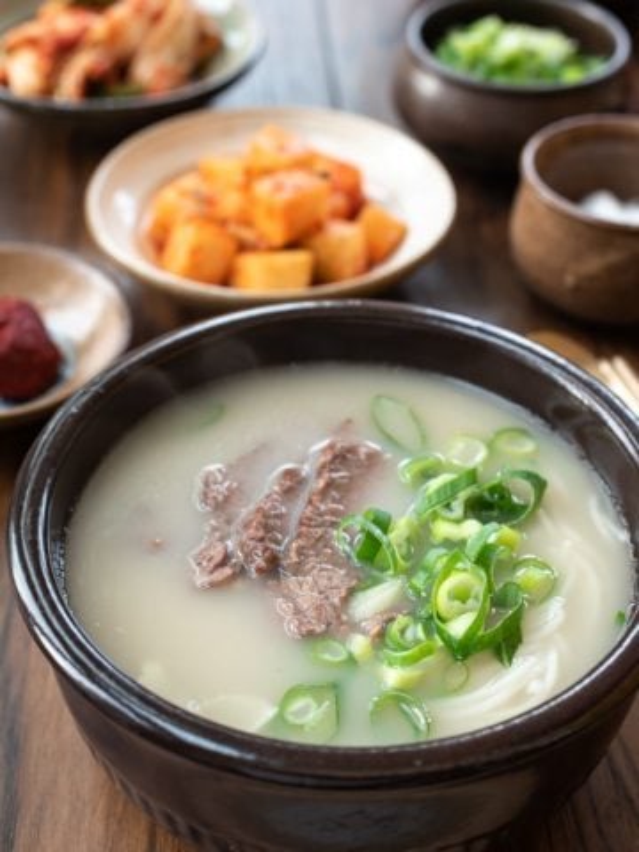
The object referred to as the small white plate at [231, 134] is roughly 6 in long.
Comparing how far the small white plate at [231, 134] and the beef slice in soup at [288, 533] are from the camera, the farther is the small white plate.
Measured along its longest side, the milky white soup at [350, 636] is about 6 in.
